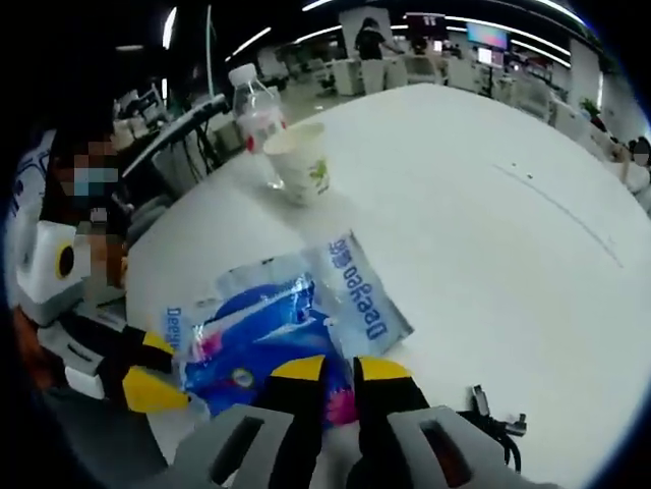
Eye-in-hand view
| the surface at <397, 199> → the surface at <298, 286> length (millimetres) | 147 |
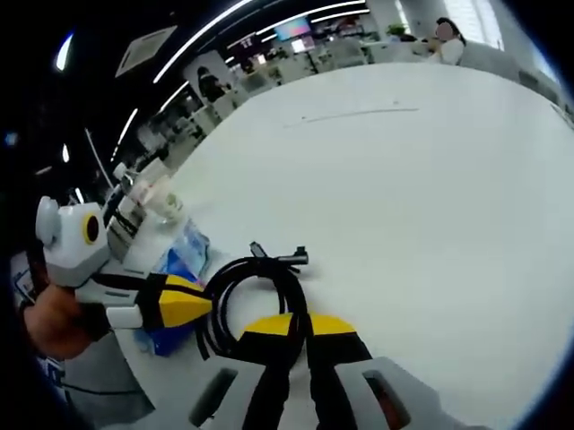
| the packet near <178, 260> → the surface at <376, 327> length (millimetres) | 212 |
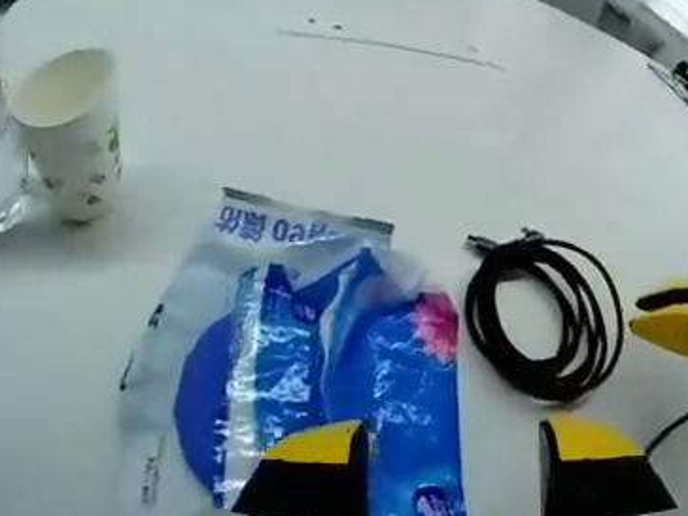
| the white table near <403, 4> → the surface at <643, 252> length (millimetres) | 497 |
